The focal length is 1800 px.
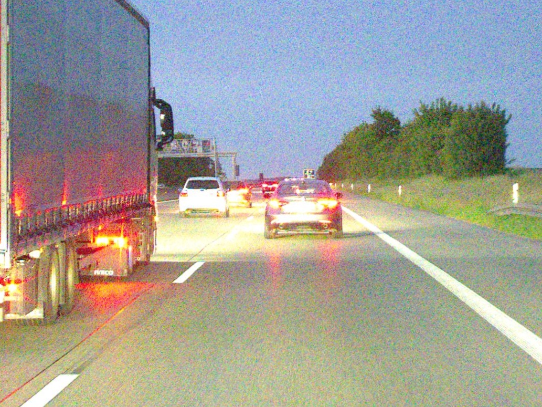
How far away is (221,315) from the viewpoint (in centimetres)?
2010

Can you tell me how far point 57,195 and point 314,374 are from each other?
414 centimetres

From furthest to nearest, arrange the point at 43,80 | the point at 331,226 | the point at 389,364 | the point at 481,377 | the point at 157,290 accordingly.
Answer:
1. the point at 331,226
2. the point at 157,290
3. the point at 43,80
4. the point at 389,364
5. the point at 481,377

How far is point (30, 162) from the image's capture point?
1572cm

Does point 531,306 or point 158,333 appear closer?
point 158,333

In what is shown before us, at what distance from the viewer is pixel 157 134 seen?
91.2 ft

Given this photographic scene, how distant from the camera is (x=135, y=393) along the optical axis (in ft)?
42.5

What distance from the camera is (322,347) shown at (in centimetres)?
1634

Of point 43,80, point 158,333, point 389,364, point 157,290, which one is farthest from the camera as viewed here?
point 157,290

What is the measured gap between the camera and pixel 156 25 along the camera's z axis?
27271 millimetres

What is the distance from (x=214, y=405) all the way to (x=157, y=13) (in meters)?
15.4

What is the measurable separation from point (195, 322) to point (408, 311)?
2.62 m

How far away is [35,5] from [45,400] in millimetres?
4612

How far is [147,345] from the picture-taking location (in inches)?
649

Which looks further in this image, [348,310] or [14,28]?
[348,310]

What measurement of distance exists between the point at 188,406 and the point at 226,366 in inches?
92.8

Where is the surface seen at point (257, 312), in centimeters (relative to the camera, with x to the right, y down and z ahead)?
(-16, 123, 2039)

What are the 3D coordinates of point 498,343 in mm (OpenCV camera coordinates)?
(2100, 1286, 16547)

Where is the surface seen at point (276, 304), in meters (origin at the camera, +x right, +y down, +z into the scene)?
(0.06, 1.21, 21.80)

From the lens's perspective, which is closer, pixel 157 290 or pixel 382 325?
pixel 382 325

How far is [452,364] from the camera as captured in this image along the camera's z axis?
14.8 meters

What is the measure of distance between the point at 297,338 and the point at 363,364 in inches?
95.2

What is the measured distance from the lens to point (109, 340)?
17.1 m
